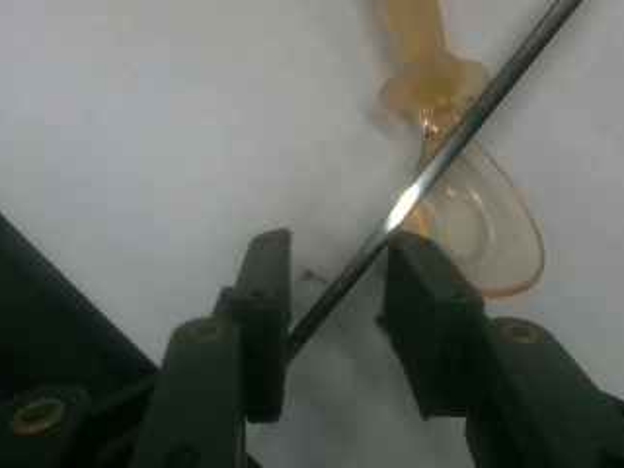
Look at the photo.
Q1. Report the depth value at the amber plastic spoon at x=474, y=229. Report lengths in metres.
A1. around 0.11 metres

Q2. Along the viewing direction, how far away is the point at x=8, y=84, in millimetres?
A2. around 121 millimetres

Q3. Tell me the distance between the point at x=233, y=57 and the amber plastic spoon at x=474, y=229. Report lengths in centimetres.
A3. around 8 centimetres

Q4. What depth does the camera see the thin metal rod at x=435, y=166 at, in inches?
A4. around 4 inches

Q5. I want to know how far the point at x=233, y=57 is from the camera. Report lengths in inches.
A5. around 5 inches

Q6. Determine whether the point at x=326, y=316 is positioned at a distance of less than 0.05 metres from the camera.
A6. no

